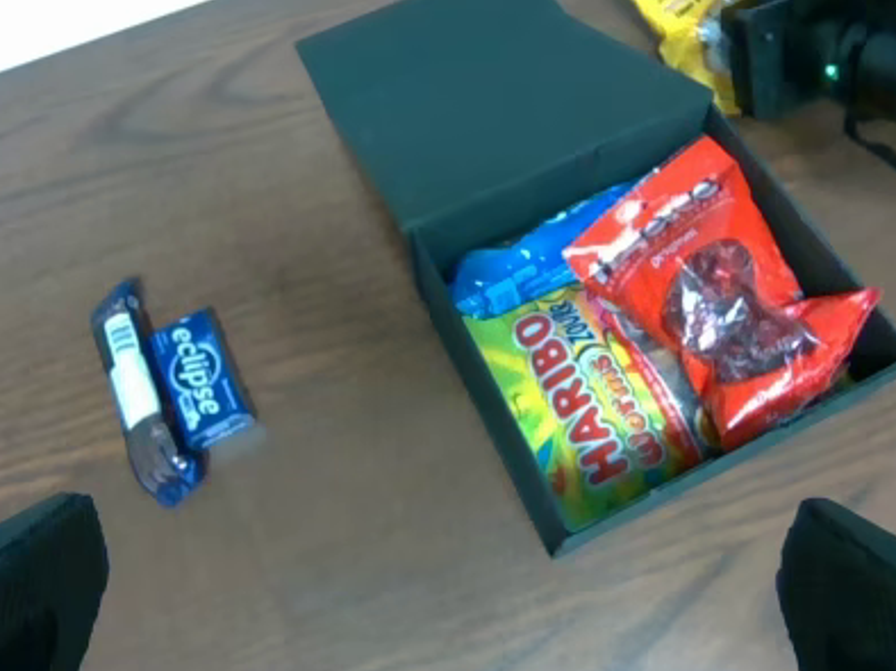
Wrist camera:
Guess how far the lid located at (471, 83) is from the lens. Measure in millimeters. Its depth is about 526 mm.
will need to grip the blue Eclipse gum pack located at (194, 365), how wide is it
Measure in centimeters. Close to 4.1 cm.
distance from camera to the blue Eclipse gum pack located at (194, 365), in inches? The blue Eclipse gum pack located at (194, 365) sits about 17.4 in away.
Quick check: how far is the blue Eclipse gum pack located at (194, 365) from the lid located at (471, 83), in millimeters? Around 269 mm.
